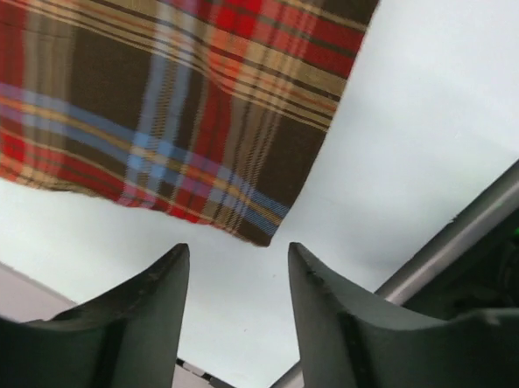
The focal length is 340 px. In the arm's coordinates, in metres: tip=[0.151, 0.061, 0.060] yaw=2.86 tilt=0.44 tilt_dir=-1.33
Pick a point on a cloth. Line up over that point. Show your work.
Cloth: pixel (187, 109)
Going straight down, the gripper lands at: (258, 200)
Error right in the picture: about -0.038 m
Error up in the picture: about 0.046 m
Picture right, in the arm's axes = (cos(yaw), sin(yaw)) = (cos(2.86), sin(2.86)) = (-0.961, 0.278)
Picture up, in the arm's axes = (-sin(yaw), cos(yaw)) = (-0.278, -0.961)
Move = error right * picture right + error up * picture up = -0.038 * (-0.961, 0.278) + 0.046 * (-0.278, -0.961) = (0.024, -0.055) m
Goal = tip + move = (0.151, 0.061) + (0.024, -0.055) = (0.175, 0.006) m
Length of the move = sqrt(0.024^2 + (-0.055)^2) = 0.060 m
Lined up before moving (within 0.02 m)? 0.060 >= 0.02, so no
